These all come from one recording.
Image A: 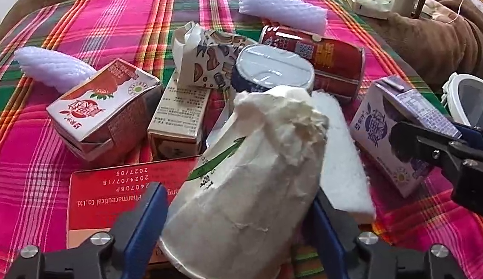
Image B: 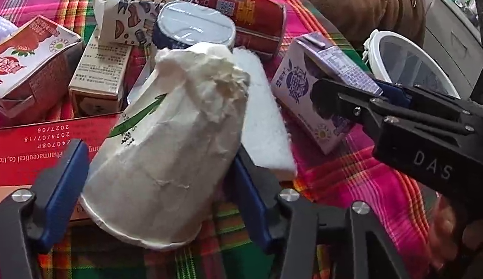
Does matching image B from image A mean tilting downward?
yes

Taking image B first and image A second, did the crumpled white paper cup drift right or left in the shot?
right

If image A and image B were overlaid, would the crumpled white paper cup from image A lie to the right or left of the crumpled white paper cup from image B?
right

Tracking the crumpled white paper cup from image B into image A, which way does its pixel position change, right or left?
right

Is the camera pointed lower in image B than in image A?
yes

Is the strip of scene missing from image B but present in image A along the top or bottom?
top

